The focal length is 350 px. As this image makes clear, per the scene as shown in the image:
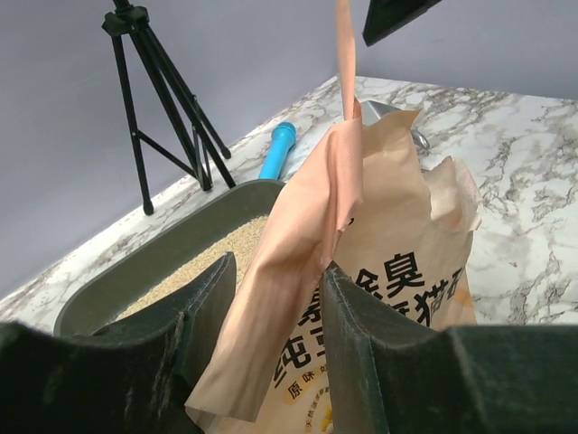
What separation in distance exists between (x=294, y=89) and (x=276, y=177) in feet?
1.18

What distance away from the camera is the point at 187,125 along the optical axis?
679 millimetres

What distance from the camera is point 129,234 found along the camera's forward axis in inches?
24.89

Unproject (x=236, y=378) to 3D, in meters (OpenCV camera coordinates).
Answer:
(-0.016, 0.046, 0.104)

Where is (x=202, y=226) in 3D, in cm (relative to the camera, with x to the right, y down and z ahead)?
(-13.3, 0.8, 53.2)

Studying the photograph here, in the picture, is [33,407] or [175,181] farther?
[175,181]

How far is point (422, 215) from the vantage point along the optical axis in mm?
191

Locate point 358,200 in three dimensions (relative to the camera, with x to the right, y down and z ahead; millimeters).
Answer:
(25, -8, 130)

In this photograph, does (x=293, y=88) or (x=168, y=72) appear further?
(x=293, y=88)

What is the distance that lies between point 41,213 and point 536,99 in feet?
2.97

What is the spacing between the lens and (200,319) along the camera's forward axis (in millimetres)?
90

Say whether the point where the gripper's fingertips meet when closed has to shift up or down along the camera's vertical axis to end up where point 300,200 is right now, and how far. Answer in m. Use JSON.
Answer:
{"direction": "up", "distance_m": 0.026}

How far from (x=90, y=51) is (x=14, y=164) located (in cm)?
21.3

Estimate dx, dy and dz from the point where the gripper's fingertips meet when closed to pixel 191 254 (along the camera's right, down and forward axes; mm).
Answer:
(-145, 31, 385)

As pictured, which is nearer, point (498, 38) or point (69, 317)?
point (69, 317)

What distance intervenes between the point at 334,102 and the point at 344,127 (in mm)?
753

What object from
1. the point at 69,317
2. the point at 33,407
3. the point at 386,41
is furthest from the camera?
the point at 386,41

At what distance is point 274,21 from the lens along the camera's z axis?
0.77 m

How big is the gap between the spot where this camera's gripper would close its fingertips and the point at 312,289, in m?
0.02

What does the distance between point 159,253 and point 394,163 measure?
1.360 feet

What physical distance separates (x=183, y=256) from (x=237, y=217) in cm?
10.2

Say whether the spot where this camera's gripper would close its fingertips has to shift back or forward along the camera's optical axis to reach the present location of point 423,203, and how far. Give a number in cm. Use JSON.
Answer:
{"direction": "forward", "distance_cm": 3.9}

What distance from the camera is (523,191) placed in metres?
0.49

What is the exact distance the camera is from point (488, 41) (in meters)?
0.70

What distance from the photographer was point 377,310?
0.296 ft

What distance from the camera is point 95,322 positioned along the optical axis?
18.28 inches

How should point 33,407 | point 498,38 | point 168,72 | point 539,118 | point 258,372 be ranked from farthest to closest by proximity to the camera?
point 498,38
point 539,118
point 168,72
point 258,372
point 33,407
